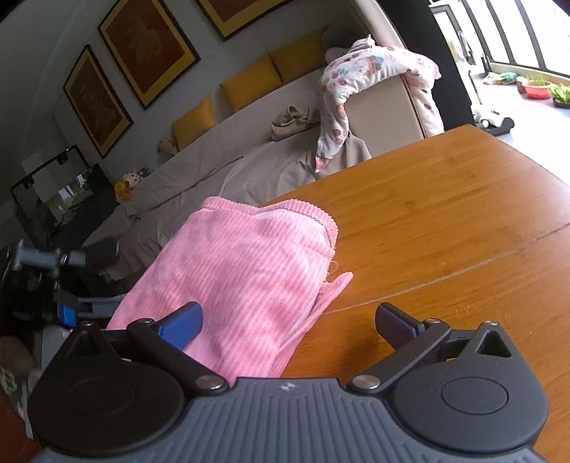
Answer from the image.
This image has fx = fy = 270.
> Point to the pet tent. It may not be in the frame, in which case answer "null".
null
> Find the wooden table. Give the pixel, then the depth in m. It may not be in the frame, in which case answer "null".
(463, 220), 0.18m
